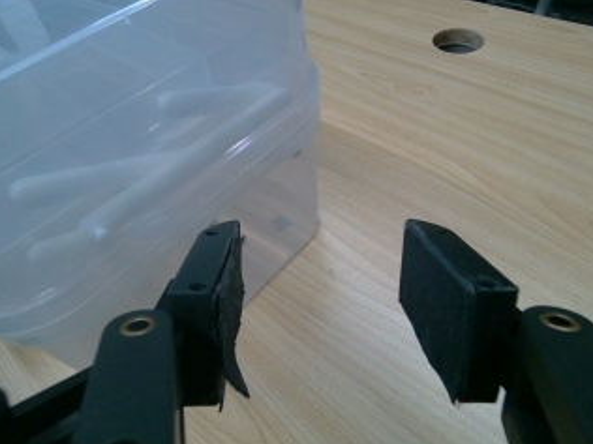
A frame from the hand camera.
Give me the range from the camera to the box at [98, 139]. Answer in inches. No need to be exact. 5 in
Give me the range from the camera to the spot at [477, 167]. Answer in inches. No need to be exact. 12 in
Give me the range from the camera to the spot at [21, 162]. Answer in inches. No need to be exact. 5 in
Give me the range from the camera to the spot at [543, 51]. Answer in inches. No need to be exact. 15 in
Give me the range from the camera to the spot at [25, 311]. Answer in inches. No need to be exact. 5 in
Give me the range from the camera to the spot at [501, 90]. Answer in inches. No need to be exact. 14 in
